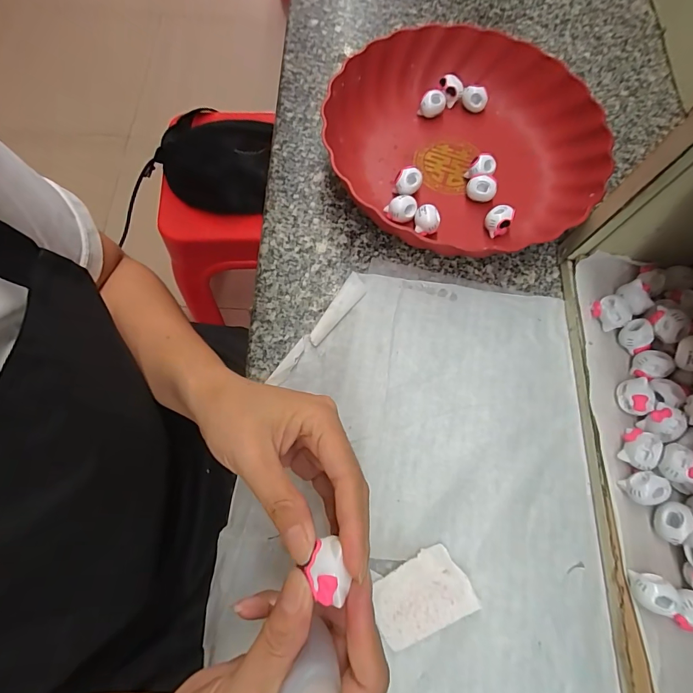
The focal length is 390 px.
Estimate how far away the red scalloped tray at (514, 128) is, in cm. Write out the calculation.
Endpoints: (321, 135), (612, 135)
True size ≈ 26.4 cm
Size in the image = 612 − 321 = 291 px
Depth = focal length × true size ÷ size in the image = 390 × 26.4 ÷ 291 = 35.4 cm
